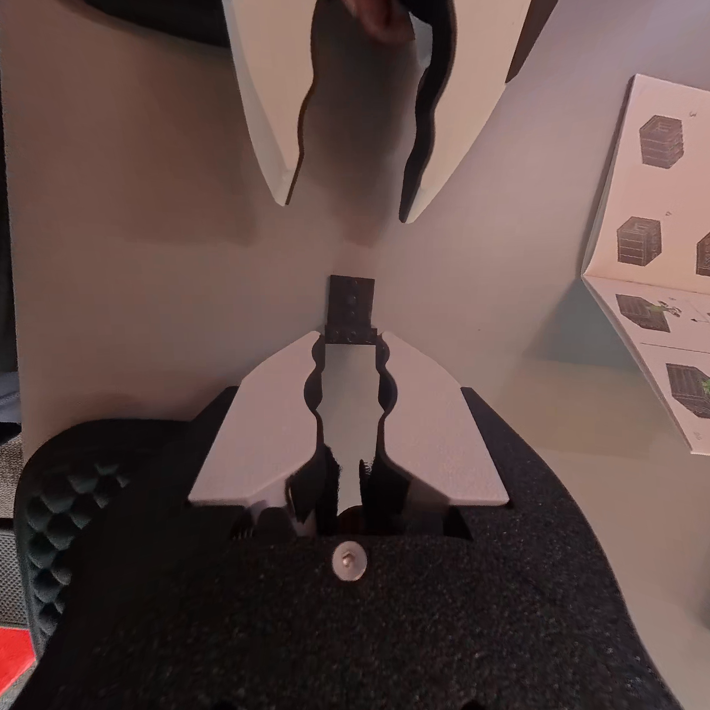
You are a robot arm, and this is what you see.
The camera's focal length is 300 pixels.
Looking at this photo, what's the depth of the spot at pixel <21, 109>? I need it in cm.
13.5 centimeters

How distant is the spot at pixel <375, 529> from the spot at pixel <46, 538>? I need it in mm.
177 millimeters

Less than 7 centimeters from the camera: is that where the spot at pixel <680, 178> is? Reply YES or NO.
NO

